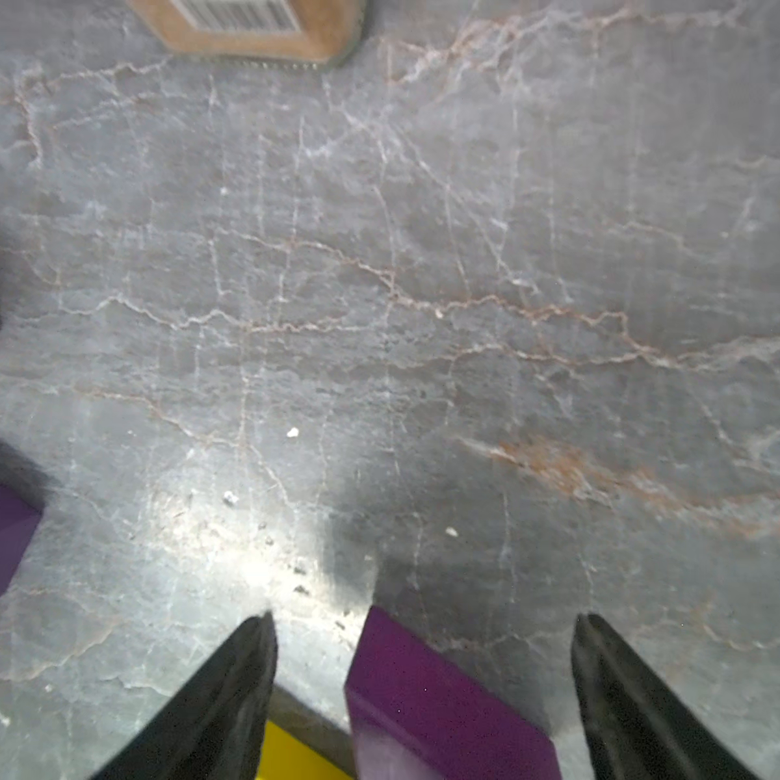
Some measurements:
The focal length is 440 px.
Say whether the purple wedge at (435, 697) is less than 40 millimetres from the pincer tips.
Yes
